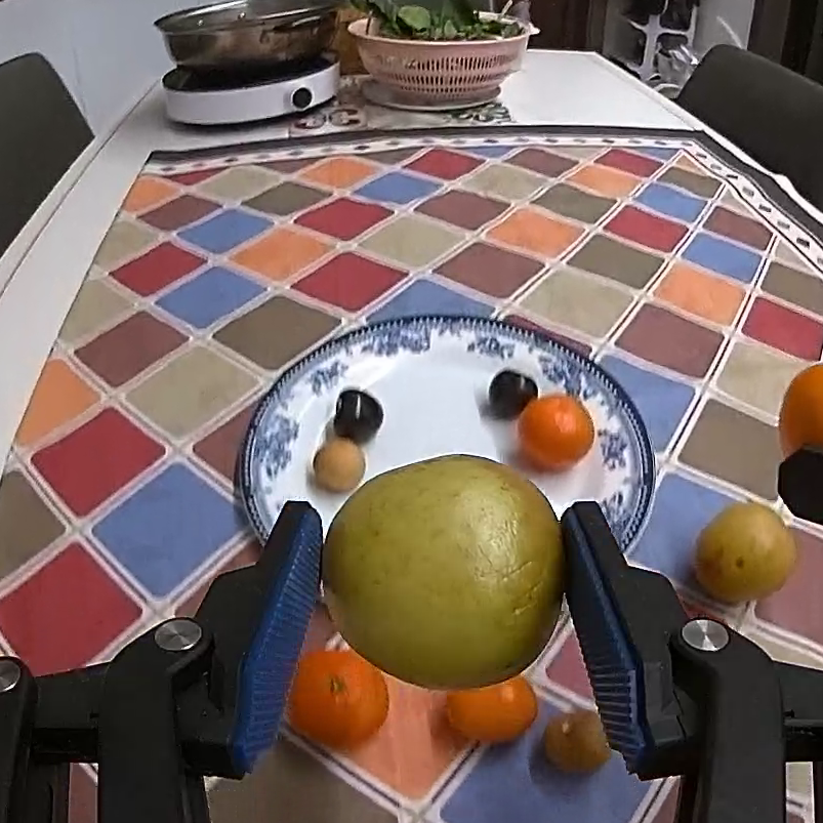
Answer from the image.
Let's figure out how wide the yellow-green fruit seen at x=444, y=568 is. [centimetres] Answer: 4.3 centimetres
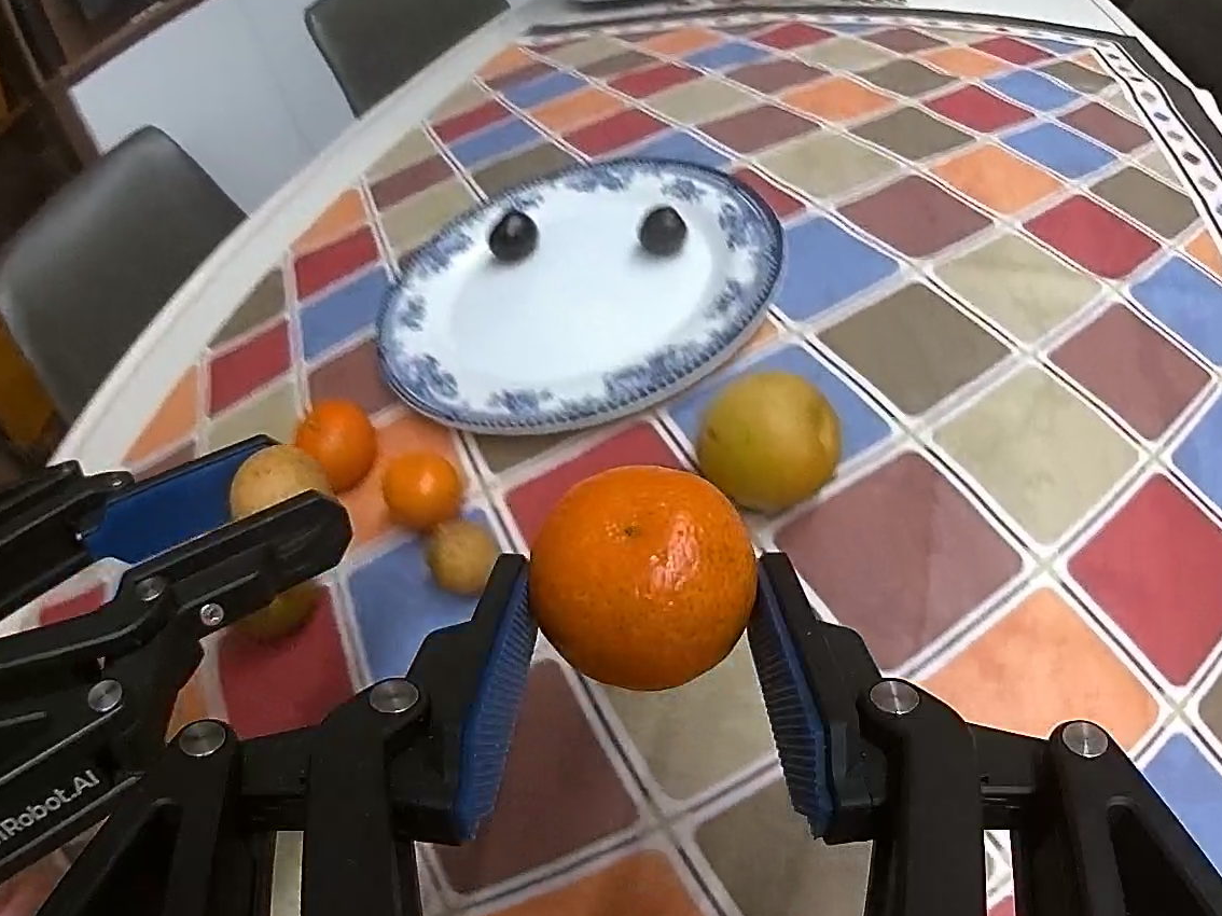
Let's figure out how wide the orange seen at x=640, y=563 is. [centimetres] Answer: 3.7 centimetres
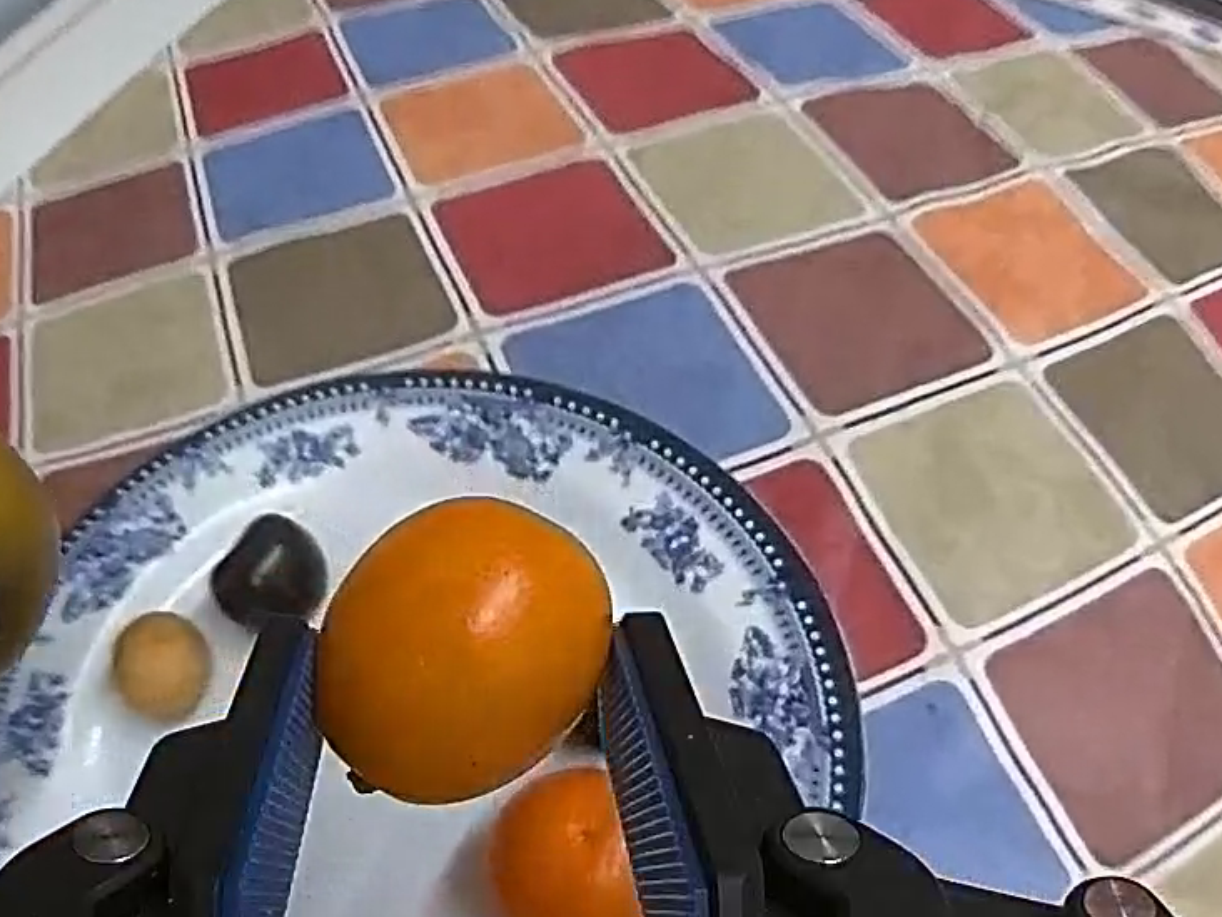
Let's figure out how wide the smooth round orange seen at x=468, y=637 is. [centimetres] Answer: 3.6 centimetres
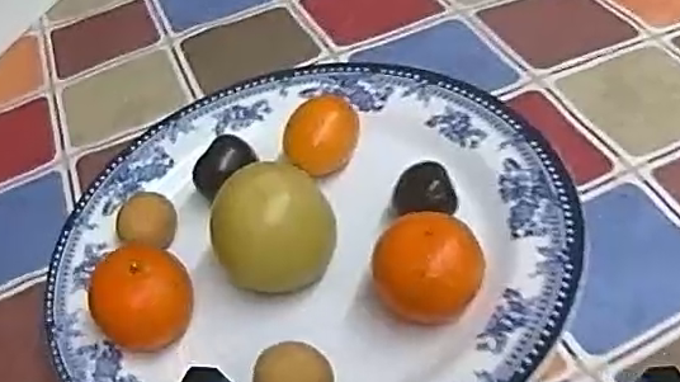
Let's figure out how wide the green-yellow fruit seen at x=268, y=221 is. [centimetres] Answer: 4.7 centimetres
